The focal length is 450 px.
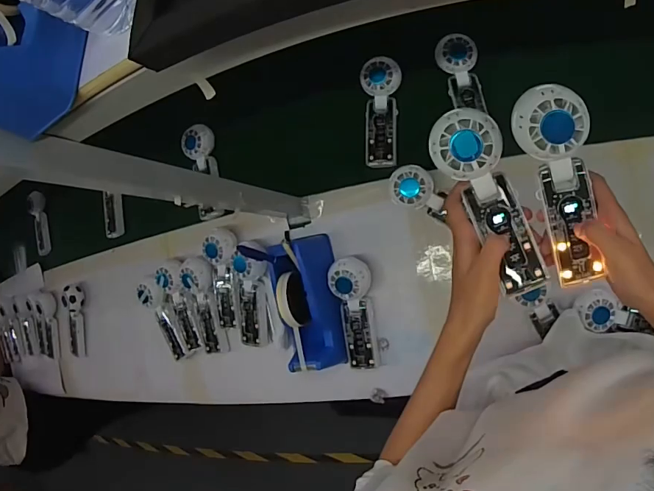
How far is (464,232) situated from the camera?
378 millimetres

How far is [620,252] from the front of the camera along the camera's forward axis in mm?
300

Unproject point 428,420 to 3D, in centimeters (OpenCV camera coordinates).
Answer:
(8.9, 16.5, 39.7)

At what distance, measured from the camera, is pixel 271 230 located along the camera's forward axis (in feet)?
2.534

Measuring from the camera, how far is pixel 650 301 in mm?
293

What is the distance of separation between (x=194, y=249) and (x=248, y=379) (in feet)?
0.806

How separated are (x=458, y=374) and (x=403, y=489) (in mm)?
131

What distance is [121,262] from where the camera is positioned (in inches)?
35.24

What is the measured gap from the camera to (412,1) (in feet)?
0.737

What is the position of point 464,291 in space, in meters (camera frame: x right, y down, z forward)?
(0.114, 0.038, 0.365)

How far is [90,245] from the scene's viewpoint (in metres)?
0.948

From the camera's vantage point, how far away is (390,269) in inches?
27.11

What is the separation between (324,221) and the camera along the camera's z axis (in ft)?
2.366

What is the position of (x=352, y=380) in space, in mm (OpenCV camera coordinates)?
(34, 207, 683)
